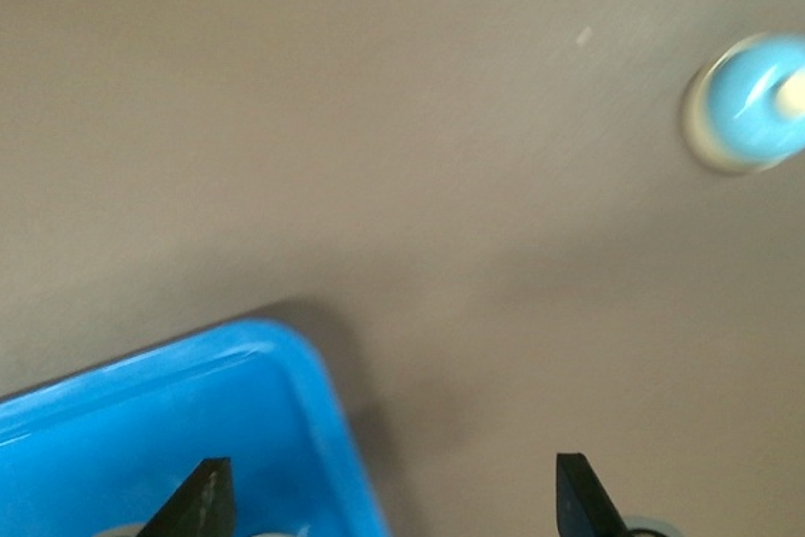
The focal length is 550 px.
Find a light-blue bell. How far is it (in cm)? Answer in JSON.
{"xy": [757, 105], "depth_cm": 25.7}
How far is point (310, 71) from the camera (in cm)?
28.2
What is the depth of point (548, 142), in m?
0.291
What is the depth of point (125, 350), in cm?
29.6
